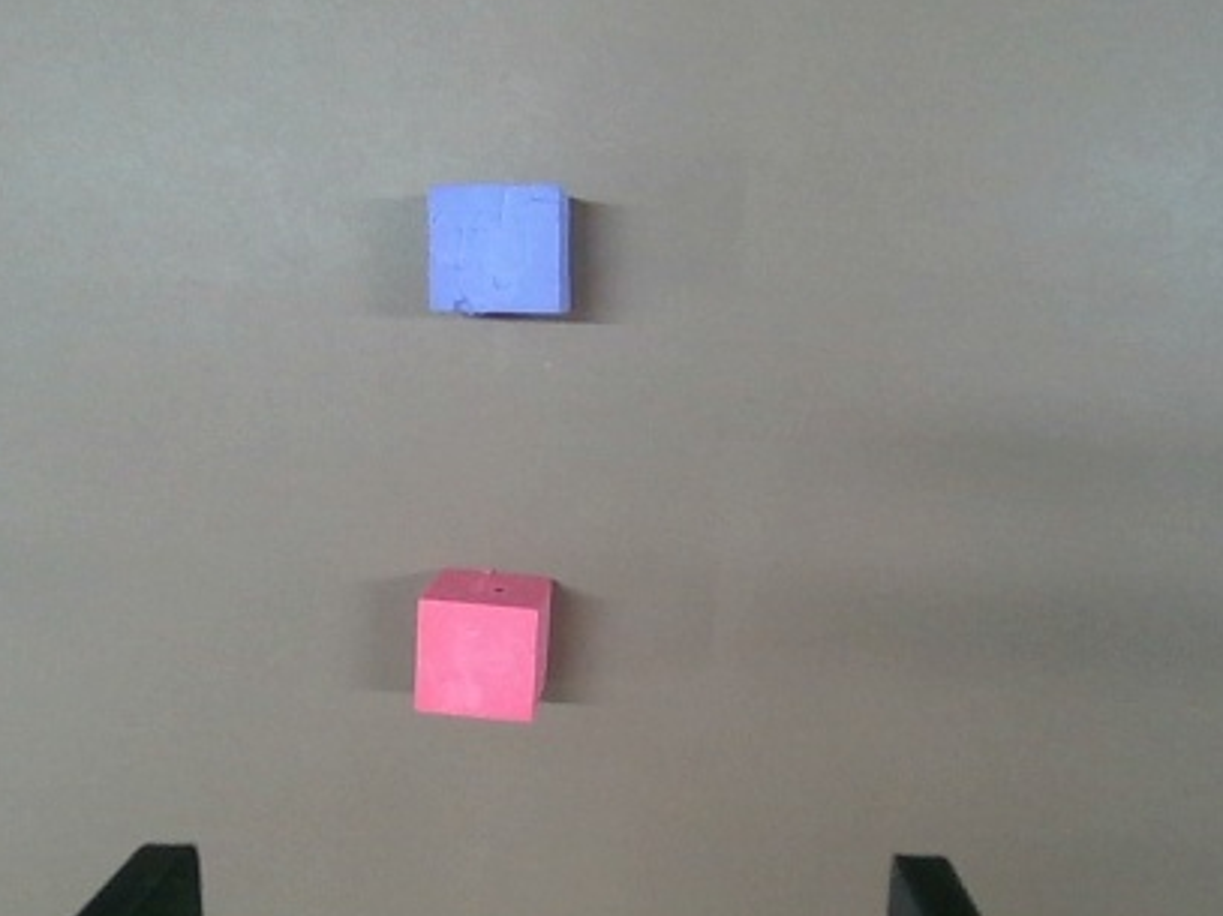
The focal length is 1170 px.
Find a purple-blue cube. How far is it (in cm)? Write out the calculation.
Location: (500, 235)
Opposite edges: (431, 249), (566, 249)
Span in the image = 566 - 431 = 135 px
True span ≈ 6.3 cm
Distance from the camera = focal length * true span / span in the image = 1170 * 6.3 / 135 = 54.6 cm
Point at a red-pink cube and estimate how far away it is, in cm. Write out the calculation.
Location: (479, 617)
Opposite edges: (475, 714), (488, 571)
Span in the image = sqrt((488 - 475)^2 + (714 - 571)^2) = 144 px
True span ≈ 7.5 cm
Distance from the camera = focal length * true span / span in the image = 1170 * 7.5 / 144 = 60.9 cm
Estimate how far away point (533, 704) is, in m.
0.580
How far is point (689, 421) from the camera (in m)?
0.611
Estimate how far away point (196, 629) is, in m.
0.642
